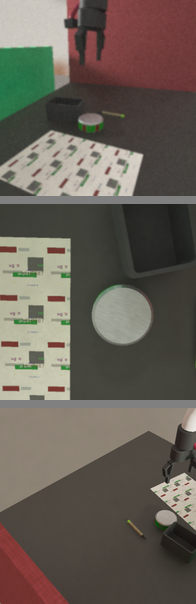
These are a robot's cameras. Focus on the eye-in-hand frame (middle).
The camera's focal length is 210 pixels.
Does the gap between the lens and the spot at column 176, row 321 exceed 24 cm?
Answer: Yes
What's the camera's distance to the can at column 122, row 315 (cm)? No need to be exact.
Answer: 28 cm
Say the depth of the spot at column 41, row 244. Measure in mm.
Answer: 307 mm
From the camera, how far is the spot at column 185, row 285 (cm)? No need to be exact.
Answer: 31 cm
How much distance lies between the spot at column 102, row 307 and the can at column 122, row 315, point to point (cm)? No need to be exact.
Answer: 3 cm
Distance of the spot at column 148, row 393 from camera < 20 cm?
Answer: No
